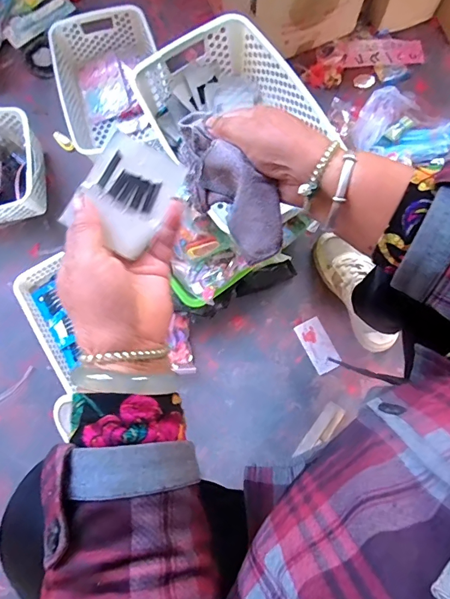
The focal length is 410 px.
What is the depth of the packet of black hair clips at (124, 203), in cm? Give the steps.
Edge pixels: (164, 153), (107, 246)
Physical size ≈ 8.3 cm
Apparent size = √((164 − 107)² + (246 − 153)²) = 109 px
Distance = focal length × physical size ÷ apparent size = 410 × 8.3 ÷ 109 = 31.2 cm
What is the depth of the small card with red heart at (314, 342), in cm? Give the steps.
Edge pixels: (304, 322), (331, 370)
Physical size ≈ 10.8 cm
Apparent size = √((331 − 304)² + (370 − 322)²) = 55 px
Distance = focal length × physical size ÷ apparent size = 410 × 10.8 ÷ 55 = 80.5 cm
